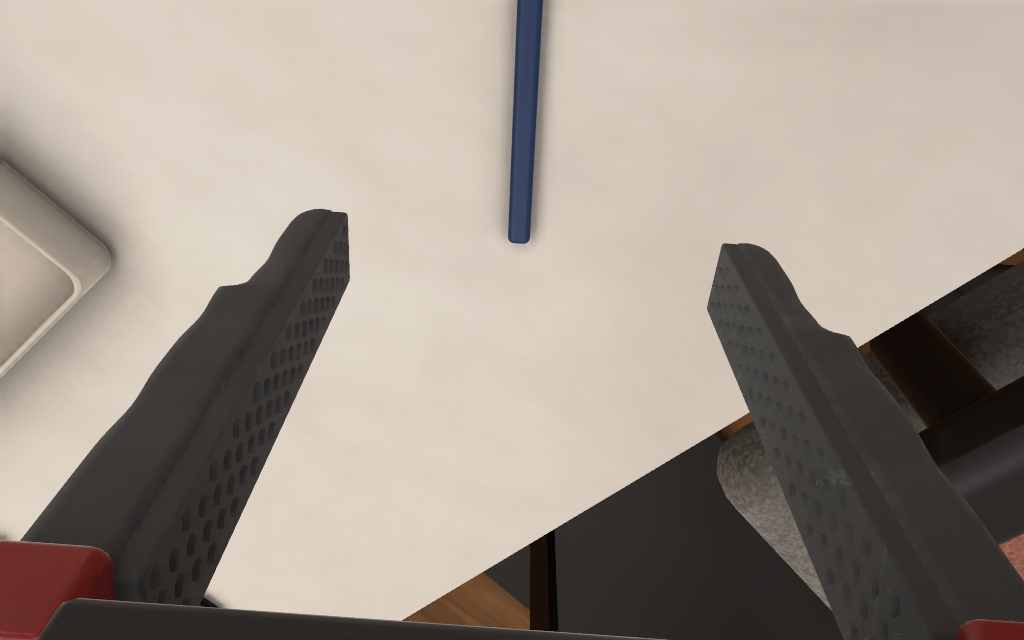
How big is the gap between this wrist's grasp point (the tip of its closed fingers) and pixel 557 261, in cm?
21.7

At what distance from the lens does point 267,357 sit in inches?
4.46

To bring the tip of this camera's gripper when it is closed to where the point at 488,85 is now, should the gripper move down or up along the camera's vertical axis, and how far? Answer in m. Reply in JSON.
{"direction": "up", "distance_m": 0.093}

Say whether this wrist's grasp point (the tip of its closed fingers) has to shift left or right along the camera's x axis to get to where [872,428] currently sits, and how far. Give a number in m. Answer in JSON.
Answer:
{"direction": "right", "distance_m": 0.047}

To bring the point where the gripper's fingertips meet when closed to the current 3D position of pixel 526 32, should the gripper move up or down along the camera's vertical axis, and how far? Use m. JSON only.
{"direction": "up", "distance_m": 0.110}

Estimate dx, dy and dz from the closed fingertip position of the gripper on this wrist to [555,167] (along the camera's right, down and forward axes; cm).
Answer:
(1.6, -6.0, 19.2)

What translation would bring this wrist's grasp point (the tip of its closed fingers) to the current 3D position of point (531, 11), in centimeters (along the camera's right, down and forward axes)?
(0.4, -11.7, 15.1)

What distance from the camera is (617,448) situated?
442 millimetres

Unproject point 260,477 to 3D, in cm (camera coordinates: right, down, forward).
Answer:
(-15.3, 9.6, 45.9)

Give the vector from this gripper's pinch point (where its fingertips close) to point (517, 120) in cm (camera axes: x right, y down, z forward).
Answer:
(-0.2, -7.7, 17.3)

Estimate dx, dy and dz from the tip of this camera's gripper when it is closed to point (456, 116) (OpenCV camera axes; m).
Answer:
(-0.030, -0.081, 0.181)

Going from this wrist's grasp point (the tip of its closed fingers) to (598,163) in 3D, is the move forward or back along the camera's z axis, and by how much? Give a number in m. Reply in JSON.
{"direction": "forward", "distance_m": 0.190}

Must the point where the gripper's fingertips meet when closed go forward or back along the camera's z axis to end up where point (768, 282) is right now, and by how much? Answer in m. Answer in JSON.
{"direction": "back", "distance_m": 0.021}

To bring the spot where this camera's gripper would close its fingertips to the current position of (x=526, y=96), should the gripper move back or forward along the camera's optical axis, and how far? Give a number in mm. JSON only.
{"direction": "forward", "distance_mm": 168}

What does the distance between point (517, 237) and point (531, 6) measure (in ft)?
0.35

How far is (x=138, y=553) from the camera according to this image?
0.08 meters

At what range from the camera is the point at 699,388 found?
42.0 cm

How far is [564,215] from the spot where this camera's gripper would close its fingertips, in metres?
0.21
